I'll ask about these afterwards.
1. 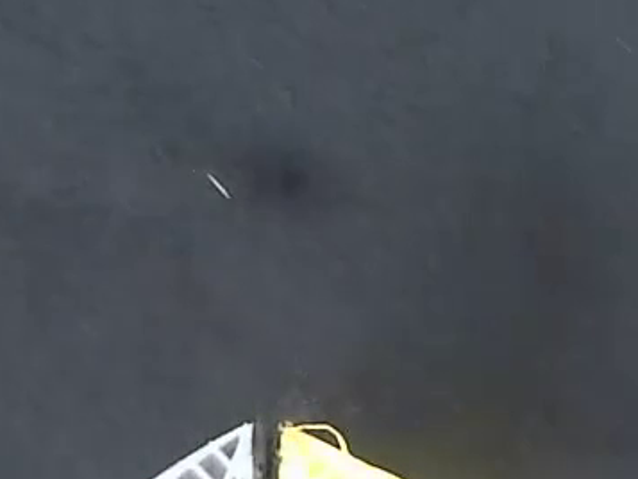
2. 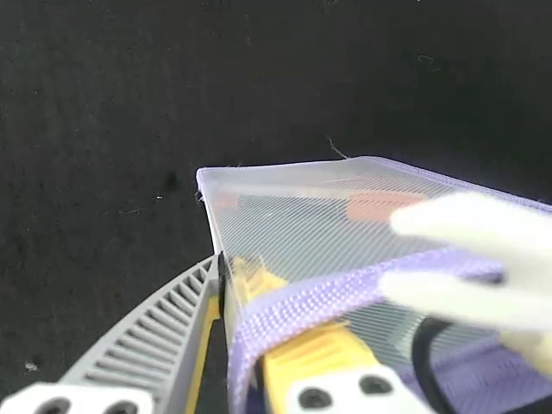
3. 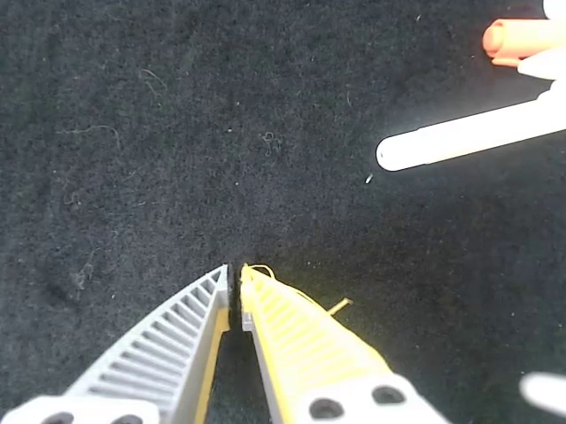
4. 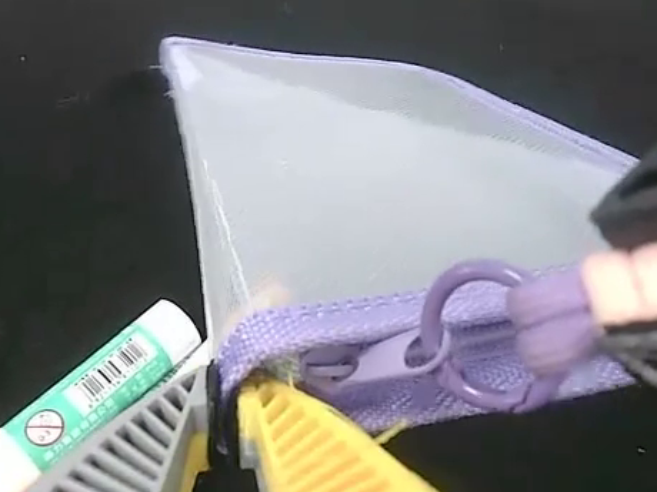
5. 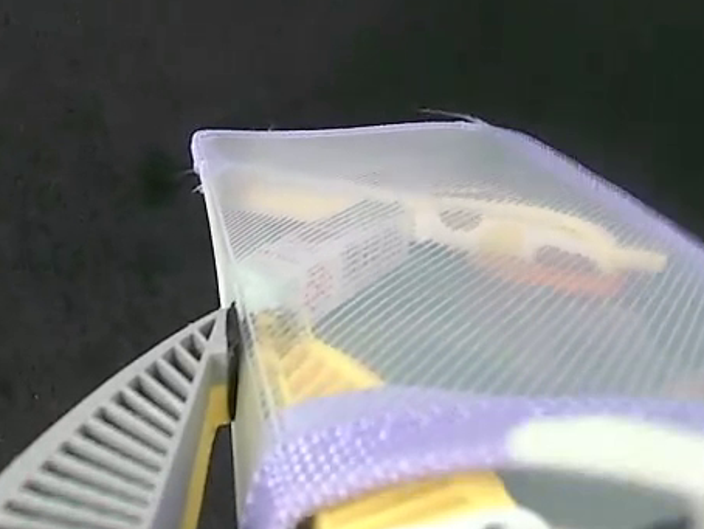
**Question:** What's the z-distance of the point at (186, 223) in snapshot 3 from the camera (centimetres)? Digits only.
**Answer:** 15.7

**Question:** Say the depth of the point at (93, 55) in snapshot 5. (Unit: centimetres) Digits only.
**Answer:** 31.6

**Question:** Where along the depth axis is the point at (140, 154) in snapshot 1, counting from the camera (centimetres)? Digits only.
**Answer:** 18.5

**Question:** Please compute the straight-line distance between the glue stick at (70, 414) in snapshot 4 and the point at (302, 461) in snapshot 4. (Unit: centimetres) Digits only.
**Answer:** 12.0

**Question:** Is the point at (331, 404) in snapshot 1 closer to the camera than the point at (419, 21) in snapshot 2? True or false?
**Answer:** true

